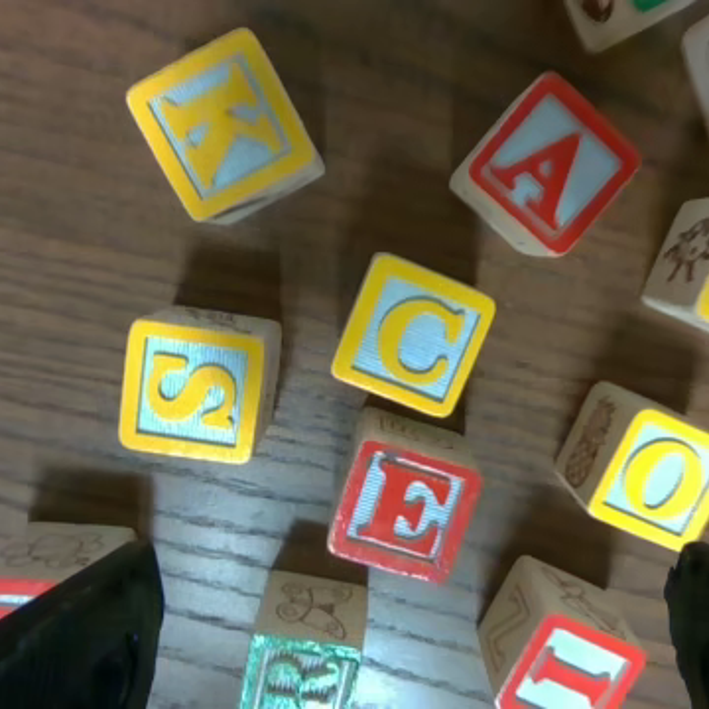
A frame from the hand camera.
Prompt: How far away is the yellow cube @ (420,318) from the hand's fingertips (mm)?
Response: 63 mm

